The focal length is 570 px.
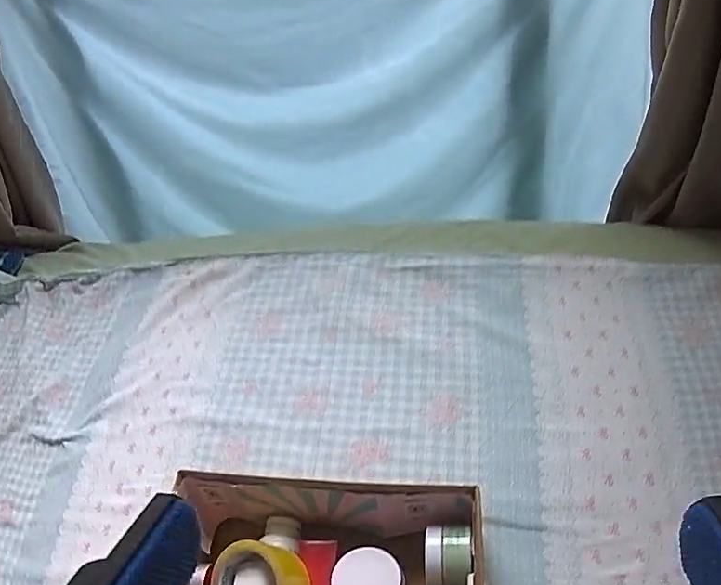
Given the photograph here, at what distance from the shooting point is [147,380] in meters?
0.795

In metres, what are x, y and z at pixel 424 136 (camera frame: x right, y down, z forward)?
(0.116, -0.299, 1.061)

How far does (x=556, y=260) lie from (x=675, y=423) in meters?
0.313

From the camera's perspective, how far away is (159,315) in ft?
2.915

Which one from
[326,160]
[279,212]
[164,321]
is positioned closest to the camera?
[164,321]

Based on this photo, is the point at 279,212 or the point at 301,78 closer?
the point at 301,78

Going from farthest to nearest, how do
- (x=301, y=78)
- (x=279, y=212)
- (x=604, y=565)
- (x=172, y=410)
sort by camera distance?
(x=279, y=212) → (x=301, y=78) → (x=172, y=410) → (x=604, y=565)

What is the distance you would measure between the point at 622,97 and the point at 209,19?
771 mm

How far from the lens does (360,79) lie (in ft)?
3.280

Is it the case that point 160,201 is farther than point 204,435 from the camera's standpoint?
Yes

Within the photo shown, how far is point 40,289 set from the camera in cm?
100.0

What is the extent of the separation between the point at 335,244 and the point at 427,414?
14.32 inches

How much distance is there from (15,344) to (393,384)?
28.10 inches

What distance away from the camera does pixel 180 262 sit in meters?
0.971

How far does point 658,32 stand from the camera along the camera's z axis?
70.0cm

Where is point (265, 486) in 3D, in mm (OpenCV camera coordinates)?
(-99, 192, 546)

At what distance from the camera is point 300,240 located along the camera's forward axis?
956 millimetres

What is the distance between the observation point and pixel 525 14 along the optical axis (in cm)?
86.0

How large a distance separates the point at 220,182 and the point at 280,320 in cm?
50.2

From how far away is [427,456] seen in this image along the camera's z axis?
2.074ft

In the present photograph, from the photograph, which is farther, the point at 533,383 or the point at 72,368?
the point at 72,368

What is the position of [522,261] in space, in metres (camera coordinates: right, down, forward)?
(0.240, -0.048, 0.828)

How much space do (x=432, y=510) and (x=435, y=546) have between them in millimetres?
45
